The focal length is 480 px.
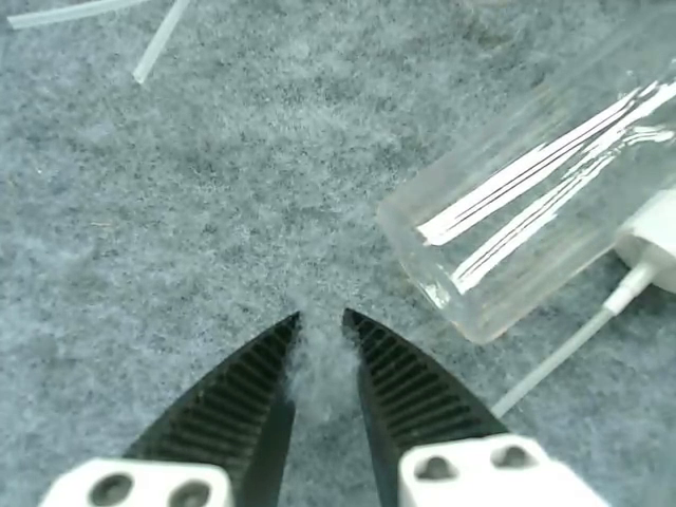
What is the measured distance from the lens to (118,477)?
74 mm

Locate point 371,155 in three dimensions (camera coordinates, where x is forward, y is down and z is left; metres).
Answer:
(0.139, -0.028, -0.010)

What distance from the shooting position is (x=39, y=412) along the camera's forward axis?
136mm

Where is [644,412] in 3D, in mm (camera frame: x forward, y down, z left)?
(130, 44, -84)

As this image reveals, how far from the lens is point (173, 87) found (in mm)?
143

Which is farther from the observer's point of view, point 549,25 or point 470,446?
point 549,25

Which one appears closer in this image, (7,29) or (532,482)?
(532,482)

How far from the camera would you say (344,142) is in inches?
5.50

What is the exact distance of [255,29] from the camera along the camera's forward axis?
14.4 centimetres

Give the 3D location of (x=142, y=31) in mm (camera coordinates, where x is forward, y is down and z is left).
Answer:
(146, -67, 60)

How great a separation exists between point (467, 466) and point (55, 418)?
118 mm

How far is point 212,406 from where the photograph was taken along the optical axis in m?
0.095

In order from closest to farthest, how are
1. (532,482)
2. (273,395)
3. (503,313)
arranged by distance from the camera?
(532,482) → (273,395) → (503,313)

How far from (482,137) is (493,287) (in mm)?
44

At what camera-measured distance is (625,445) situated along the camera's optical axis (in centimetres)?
13.0

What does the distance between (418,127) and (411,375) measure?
0.240 ft

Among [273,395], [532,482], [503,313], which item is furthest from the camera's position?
[503,313]

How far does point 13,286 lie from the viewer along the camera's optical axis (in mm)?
139

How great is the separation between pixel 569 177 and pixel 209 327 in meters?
0.111

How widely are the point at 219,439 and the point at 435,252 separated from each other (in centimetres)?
7.7

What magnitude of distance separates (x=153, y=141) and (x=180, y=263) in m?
0.038

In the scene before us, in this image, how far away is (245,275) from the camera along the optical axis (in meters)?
0.137

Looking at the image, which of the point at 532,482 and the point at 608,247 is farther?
the point at 608,247
